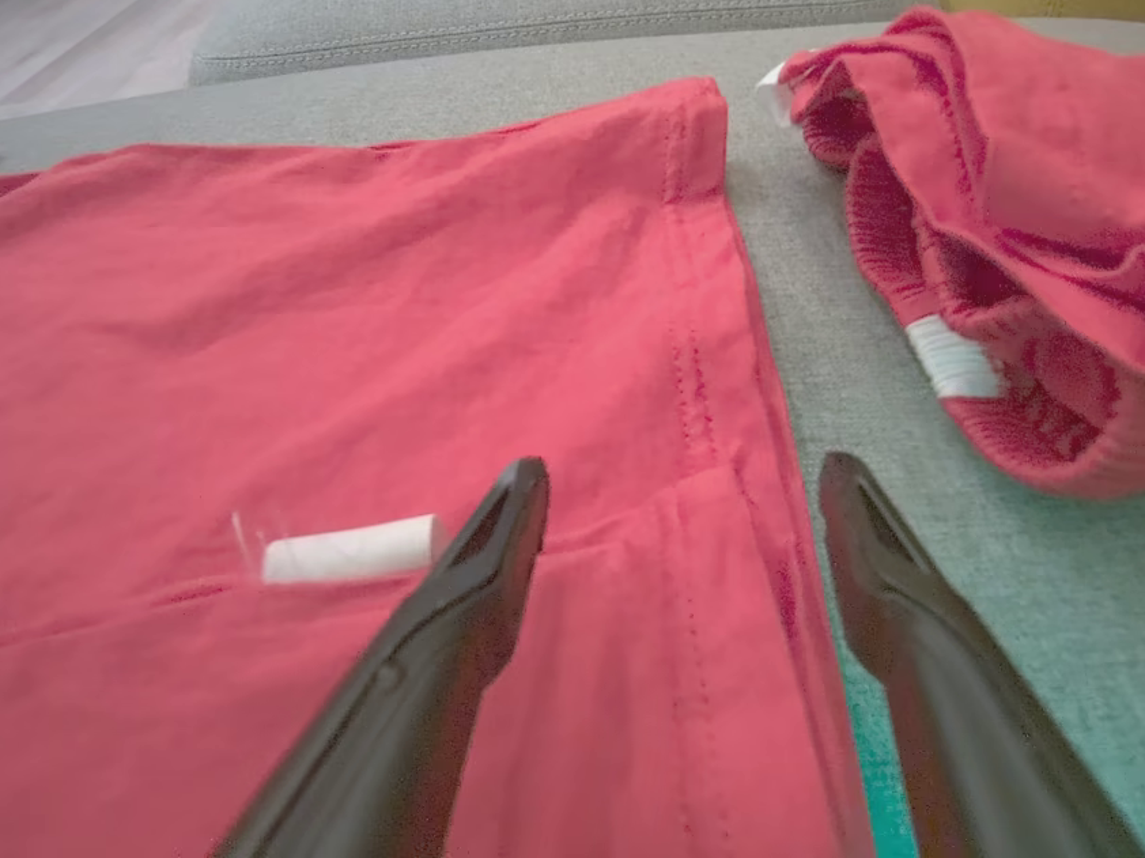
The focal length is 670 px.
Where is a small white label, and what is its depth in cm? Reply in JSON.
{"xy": [952, 359], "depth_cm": 13.3}
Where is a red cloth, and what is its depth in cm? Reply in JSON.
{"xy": [148, 339], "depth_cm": 15.2}
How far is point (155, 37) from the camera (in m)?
1.483
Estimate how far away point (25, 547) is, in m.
0.121
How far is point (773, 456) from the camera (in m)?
0.123
